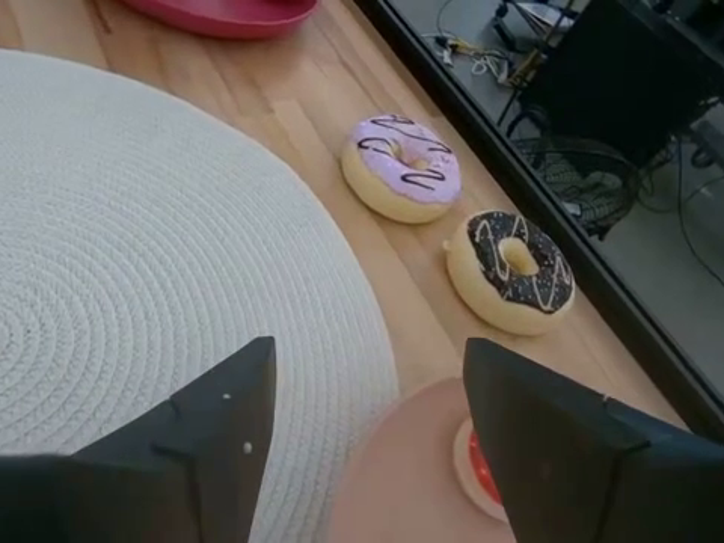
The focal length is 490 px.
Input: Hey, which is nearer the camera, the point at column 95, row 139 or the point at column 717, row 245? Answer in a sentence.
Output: The nearer one is the point at column 95, row 139.
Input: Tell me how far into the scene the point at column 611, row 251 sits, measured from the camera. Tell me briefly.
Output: Looks like 188.9 centimetres.
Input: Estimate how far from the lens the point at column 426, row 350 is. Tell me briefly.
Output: Maybe 26.7 centimetres.
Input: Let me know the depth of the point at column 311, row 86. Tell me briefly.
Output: Estimated at 36.6 centimetres.
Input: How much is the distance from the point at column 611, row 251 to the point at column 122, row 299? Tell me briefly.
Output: About 197.2 centimetres.
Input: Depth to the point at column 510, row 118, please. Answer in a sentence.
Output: Its depth is about 213.6 centimetres.
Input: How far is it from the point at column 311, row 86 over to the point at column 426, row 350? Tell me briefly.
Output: ~21.8 centimetres
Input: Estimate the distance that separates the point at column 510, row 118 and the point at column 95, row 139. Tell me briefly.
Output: ~211.3 centimetres
